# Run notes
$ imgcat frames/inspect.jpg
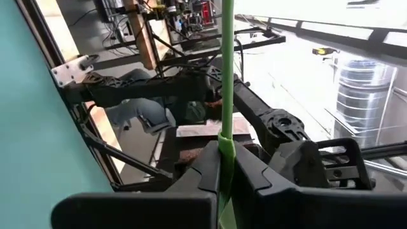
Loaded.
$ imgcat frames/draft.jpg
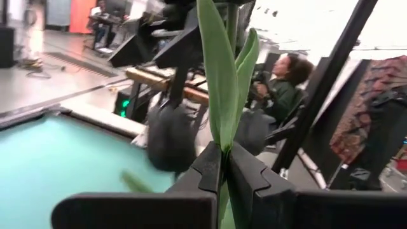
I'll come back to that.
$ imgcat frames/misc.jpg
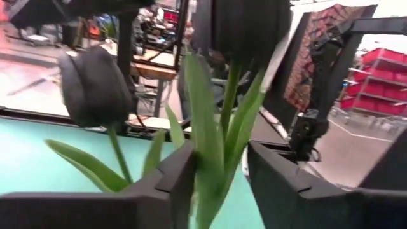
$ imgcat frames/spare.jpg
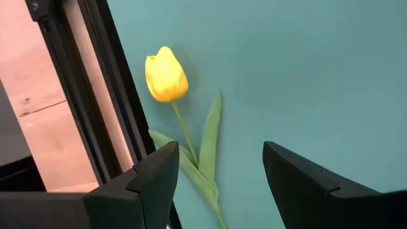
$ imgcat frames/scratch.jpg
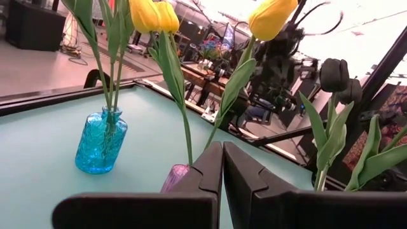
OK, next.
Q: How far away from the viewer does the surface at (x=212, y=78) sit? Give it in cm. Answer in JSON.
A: {"result_cm": 191.2}
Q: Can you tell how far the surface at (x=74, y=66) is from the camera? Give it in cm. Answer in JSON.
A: {"result_cm": 310.3}
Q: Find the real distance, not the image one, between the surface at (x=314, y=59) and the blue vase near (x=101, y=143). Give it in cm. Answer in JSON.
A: {"result_cm": 48.8}
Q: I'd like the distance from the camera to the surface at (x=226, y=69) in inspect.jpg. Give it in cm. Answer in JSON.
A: {"result_cm": 9.0}
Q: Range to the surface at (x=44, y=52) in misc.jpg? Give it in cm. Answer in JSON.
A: {"result_cm": 423.3}
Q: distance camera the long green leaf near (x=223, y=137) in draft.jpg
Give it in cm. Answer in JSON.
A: {"result_cm": 10.5}
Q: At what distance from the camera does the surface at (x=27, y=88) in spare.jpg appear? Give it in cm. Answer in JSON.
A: {"result_cm": 28.0}
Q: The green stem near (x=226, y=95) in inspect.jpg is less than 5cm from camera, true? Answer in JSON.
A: {"result": false}
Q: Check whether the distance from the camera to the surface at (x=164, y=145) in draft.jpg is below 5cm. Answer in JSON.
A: {"result": false}
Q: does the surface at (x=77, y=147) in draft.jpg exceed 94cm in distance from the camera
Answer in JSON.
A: {"result": false}
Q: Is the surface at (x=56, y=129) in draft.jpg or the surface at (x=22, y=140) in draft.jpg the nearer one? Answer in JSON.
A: {"result": "surface at (x=22, y=140) in draft.jpg"}
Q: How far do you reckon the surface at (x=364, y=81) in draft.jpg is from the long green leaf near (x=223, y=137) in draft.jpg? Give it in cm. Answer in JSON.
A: {"result_cm": 322.1}
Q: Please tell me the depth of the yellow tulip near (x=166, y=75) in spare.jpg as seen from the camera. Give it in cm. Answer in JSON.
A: {"result_cm": 19.7}
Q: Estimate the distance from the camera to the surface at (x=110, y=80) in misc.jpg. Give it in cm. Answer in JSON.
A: {"result_cm": 11.0}
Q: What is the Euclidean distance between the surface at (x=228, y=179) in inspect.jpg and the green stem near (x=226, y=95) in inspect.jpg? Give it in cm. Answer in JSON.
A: {"result_cm": 3.7}
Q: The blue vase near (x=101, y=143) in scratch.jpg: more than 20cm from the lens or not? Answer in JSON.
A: {"result": true}
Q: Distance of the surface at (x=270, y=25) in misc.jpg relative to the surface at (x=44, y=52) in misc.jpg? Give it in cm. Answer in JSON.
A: {"result_cm": 547.1}
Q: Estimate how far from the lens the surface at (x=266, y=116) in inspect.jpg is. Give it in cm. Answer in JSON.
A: {"result_cm": 32.8}
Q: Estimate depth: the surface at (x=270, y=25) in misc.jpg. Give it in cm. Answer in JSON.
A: {"result_cm": 9.8}
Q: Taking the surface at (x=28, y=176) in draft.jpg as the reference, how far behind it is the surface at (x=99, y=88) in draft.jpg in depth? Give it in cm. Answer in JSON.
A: {"result_cm": 301.9}
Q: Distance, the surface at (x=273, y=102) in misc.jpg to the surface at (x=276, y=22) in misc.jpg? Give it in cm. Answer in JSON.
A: {"result_cm": 352.0}
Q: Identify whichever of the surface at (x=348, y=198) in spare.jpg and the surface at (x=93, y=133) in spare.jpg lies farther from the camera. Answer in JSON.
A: {"result": "surface at (x=93, y=133) in spare.jpg"}
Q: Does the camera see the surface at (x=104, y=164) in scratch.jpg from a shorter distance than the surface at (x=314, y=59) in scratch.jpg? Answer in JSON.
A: {"result": true}
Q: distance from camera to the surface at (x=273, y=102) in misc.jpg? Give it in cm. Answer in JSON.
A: {"result_cm": 343.1}
